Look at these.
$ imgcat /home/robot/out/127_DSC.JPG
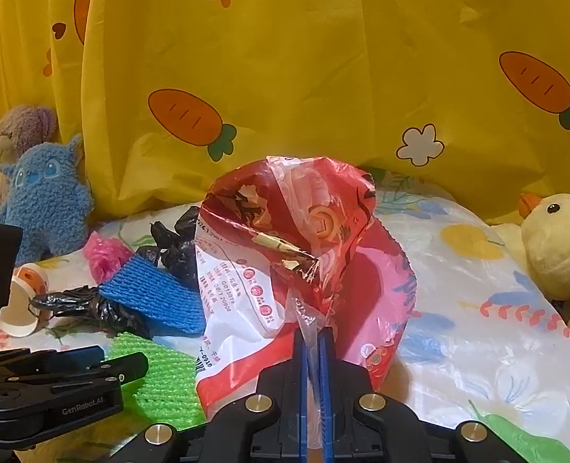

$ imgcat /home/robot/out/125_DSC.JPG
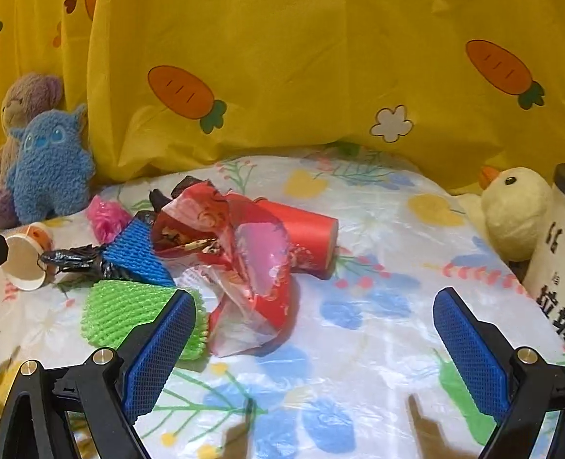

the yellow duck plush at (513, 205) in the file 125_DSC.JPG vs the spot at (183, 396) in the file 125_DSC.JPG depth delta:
14 centimetres
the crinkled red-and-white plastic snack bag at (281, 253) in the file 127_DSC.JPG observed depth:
15 centimetres
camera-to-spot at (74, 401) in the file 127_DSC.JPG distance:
12 centimetres
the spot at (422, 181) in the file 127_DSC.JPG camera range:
46 centimetres
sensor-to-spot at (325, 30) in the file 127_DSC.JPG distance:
33 centimetres
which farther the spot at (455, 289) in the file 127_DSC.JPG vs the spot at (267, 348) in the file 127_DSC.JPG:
The spot at (455, 289) in the file 127_DSC.JPG
